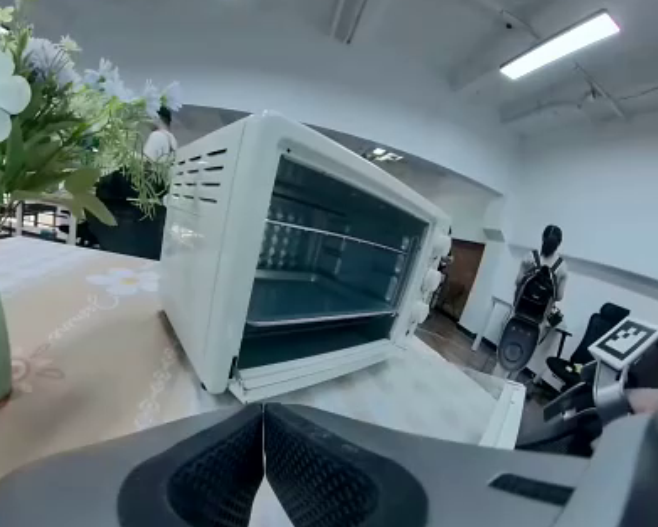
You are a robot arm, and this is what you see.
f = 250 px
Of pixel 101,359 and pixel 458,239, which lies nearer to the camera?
pixel 101,359
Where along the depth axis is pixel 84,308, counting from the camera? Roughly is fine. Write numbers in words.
twenty-eight centimetres
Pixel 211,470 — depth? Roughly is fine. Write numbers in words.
six centimetres
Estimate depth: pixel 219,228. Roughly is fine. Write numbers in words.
twenty centimetres
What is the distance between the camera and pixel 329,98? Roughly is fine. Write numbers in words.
two hundred ninety-five centimetres
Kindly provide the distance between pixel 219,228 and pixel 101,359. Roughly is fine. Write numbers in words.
twenty-two centimetres
